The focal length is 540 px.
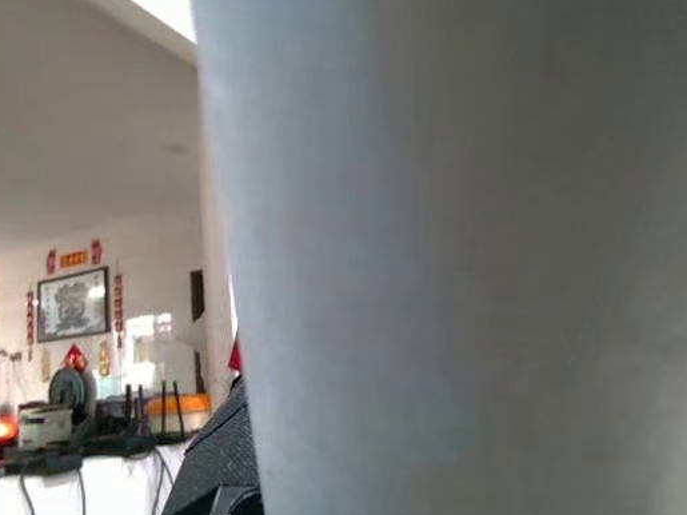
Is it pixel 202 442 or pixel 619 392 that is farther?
pixel 202 442

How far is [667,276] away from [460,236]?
0.055 feet

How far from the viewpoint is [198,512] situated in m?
0.065

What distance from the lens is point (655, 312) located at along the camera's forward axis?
0.042 m

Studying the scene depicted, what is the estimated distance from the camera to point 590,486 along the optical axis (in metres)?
0.049

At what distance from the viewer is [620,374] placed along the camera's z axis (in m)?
0.044

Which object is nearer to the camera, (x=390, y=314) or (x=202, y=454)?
(x=390, y=314)

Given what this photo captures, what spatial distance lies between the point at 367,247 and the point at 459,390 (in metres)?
0.015

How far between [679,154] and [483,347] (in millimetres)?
20

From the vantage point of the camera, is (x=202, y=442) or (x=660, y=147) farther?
(x=202, y=442)

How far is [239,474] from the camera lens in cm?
6.6

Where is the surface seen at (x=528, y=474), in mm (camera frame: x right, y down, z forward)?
(17, 20, 48)

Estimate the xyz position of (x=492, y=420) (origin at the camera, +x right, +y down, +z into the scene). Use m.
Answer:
(0.013, 0.014, 0.046)

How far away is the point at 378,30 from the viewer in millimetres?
37

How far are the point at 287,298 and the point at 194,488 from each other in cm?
3.3

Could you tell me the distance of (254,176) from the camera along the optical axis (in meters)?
0.046

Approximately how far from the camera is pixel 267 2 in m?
0.040

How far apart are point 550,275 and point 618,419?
16 mm

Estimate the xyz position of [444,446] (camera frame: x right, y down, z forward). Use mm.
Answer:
(9, 17, 48)

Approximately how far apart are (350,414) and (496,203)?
0.078 feet

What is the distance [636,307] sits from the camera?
42mm
